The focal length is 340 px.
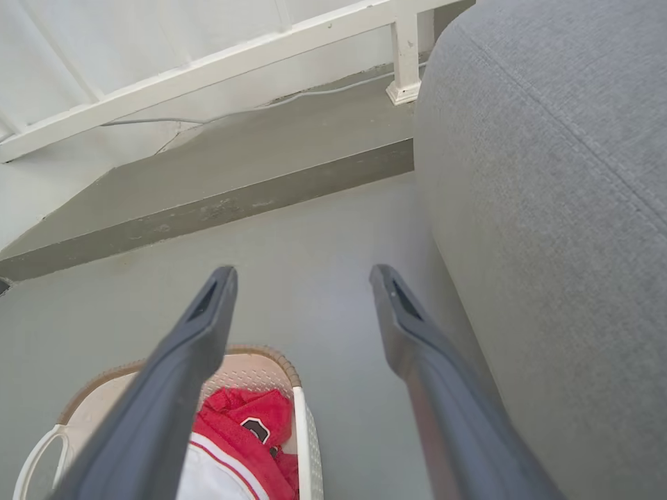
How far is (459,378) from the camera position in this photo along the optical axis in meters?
0.070

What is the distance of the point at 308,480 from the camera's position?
24.3cm

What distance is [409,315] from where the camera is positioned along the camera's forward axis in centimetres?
8.7

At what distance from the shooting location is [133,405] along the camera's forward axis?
5.8cm

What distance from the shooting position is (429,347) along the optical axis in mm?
77

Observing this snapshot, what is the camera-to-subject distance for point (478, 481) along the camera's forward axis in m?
0.055

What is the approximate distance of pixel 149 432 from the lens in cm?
5.6
